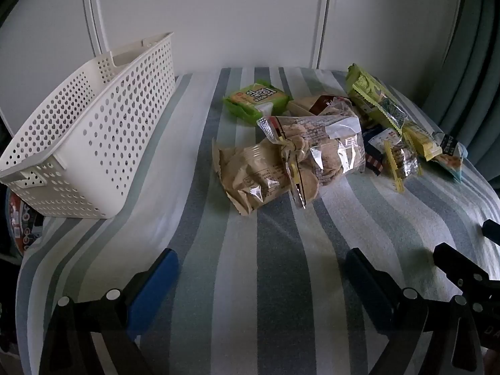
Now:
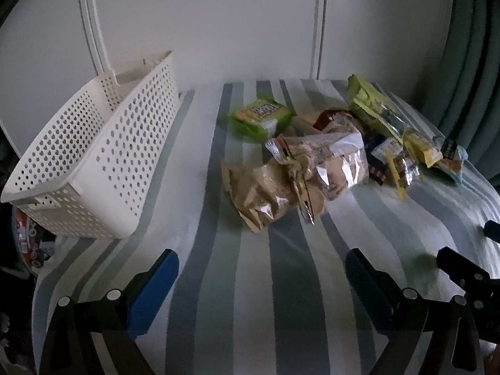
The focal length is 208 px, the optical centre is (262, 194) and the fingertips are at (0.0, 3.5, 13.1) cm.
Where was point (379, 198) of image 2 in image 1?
[375, 188]
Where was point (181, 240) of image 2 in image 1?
[166, 221]
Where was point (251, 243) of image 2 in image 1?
[238, 227]
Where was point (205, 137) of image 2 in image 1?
[199, 119]
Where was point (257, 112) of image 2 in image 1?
[253, 95]
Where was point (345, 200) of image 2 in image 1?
[339, 187]
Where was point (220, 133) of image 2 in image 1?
[214, 116]
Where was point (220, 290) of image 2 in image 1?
[203, 276]
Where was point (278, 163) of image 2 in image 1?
[270, 143]
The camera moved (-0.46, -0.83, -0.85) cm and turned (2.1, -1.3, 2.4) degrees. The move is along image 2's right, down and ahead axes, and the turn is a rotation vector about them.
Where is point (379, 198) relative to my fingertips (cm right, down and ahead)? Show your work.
Match in image 1: (375, 188)
Lens distortion: too large to triangulate
Depth ~ 18.8 cm
Right of the camera ~ 11.9 cm
Down from the camera ~ 0.4 cm
From the fingertips = (right, down, depth) - fingertips = (11.9, 0.4, 18.8) - (0.0, 3.5, 13.1) = (11.9, -3.1, 5.7) cm
Is that point where the fingertips would close? no
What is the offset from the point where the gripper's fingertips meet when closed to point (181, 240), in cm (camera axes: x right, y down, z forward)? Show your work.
Match in image 1: (166, 221)
Lens distortion: small
Corrected for the turn = (166, 221) rotated by (-2.1, 1.3, -2.4) degrees = (172, 232)
Parallax in x = 172 - 181 = -9 px, too small to triangulate
Depth ~ 16.5 cm
Right of the camera ~ -6.9 cm
Down from the camera ~ 4.0 cm
From the fingertips = (right, down, depth) - fingertips = (-6.9, 4.0, 16.5) - (0.0, 3.5, 13.1) = (-6.9, 0.5, 3.4) cm
Is that point where the fingertips would close? no
